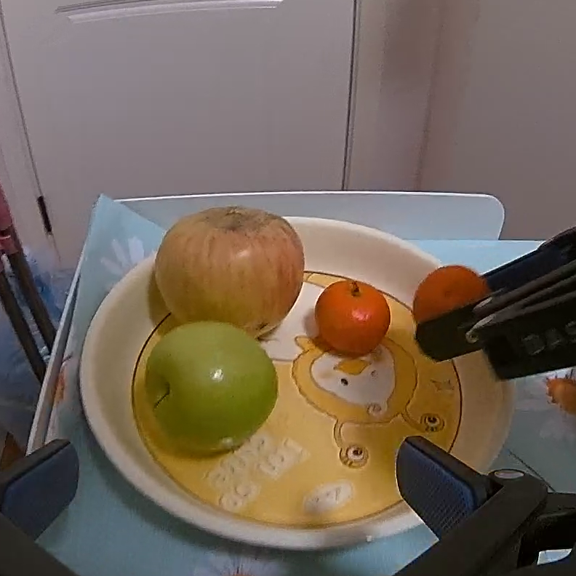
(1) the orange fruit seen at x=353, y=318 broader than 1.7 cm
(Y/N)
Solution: Y
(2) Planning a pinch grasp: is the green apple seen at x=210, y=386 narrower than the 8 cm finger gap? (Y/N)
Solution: Y
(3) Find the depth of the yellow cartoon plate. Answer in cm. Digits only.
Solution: 22.9
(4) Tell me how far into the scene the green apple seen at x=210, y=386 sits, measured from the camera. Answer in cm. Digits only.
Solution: 21.0
